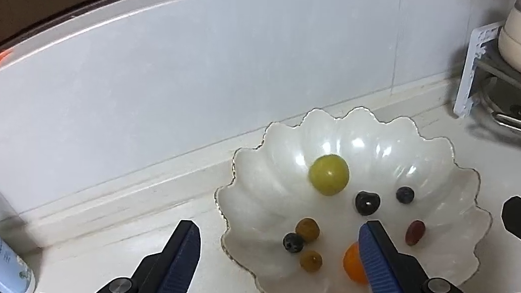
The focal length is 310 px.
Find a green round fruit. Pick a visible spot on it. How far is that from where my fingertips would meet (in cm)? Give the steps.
Where the fingertips would meet: pixel (278, 226), depth ≈ 13.1 cm
Green round fruit: pixel (328, 173), depth ≈ 36.5 cm
Forward = object depth - fingertip depth = 36.5 - 13.1 = 23.4 cm
Right of the fingertips ≈ 5.9 cm
Down from the fingertips ≈ -0.2 cm
Straight-line distance = √(forward² + right² + down²) = √(23.4² + 5.9² + (-0.2)²) = 24.1 cm
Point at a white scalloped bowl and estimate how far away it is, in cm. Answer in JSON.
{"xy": [270, 194], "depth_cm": 36.9}
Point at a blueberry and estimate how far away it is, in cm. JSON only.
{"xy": [367, 203], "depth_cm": 33.6}
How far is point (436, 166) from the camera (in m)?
0.344
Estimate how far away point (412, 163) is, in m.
0.367
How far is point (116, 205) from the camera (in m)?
0.356
